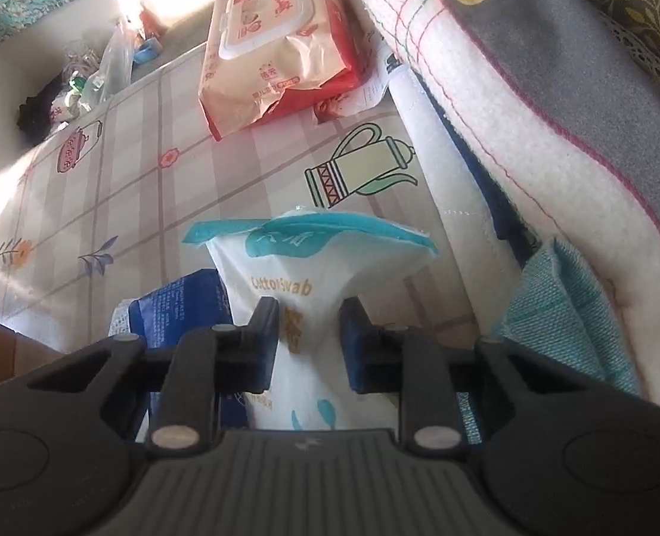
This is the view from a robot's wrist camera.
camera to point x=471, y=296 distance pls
20.0 centimeters

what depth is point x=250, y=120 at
28.0 centimeters

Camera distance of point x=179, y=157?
33.6 centimeters

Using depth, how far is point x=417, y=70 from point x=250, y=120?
11.9 centimeters

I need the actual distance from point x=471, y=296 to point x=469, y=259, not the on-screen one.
1.7 centimeters

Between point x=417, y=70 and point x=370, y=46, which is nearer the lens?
point x=417, y=70

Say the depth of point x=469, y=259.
20.1 centimeters

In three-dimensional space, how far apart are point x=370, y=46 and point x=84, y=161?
31.5 centimeters

